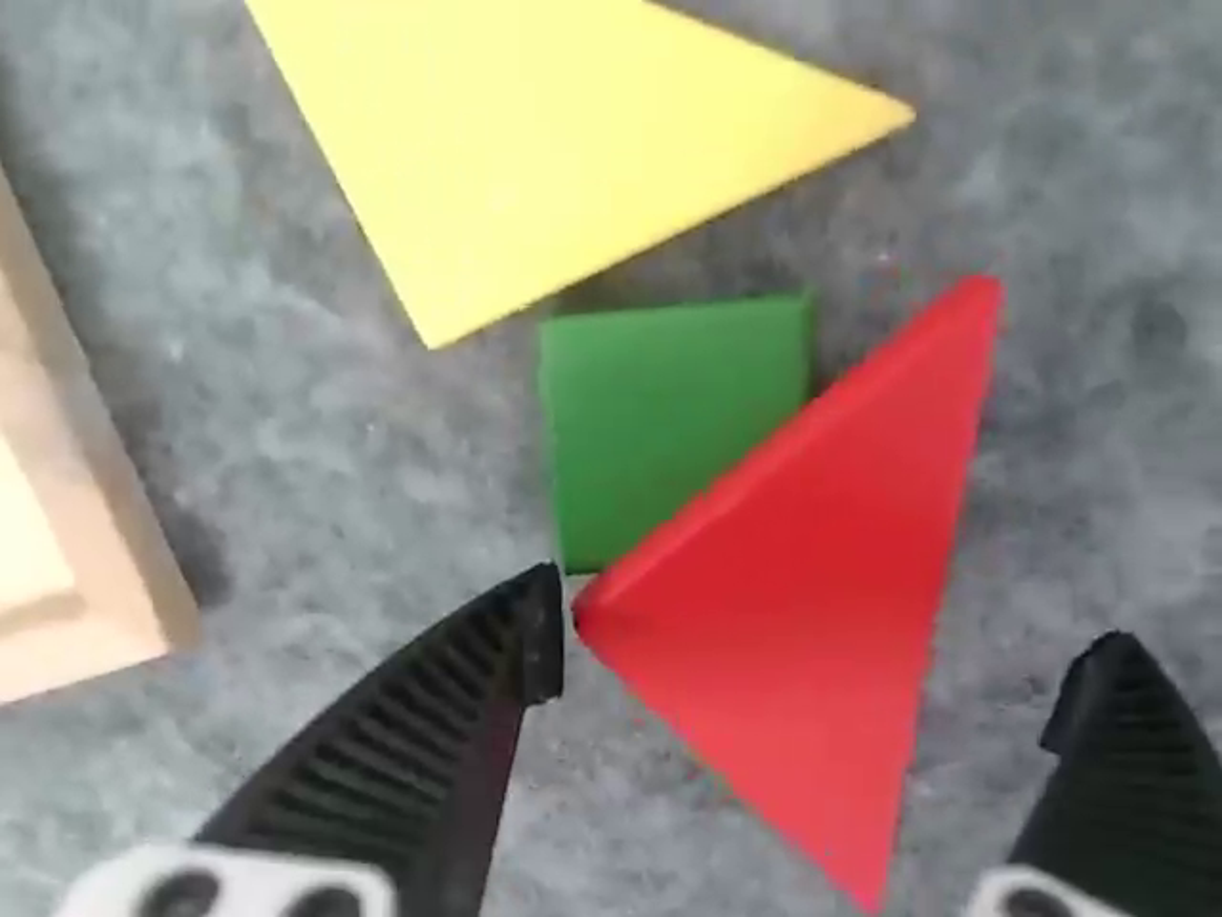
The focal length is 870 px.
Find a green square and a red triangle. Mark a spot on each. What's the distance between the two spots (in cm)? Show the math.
Green square: at (671, 419), depth ≈ 11.6 cm
Red triangle: at (823, 612), depth ≈ 11.1 cm
Difference across the image ≈ 3.1 cm
Depth difference = 11.6 - 11.1 = 0.5 cm
Total distance = √(difference across the image² + depth difference²) = √(3.1² + 0.5²) = 3.1 cm
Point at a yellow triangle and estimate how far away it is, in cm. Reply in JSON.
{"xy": [554, 136], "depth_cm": 10.8}
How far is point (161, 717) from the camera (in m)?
0.139
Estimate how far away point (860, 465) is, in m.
0.104
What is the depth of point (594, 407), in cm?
11.6
